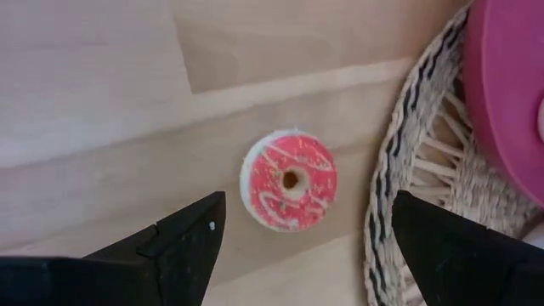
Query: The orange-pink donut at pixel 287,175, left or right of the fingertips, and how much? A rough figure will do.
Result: Left 4 mm.
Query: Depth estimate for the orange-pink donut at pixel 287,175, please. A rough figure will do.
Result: ~128 mm.
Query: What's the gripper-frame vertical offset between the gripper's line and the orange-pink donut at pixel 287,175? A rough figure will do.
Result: Up 3 mm.
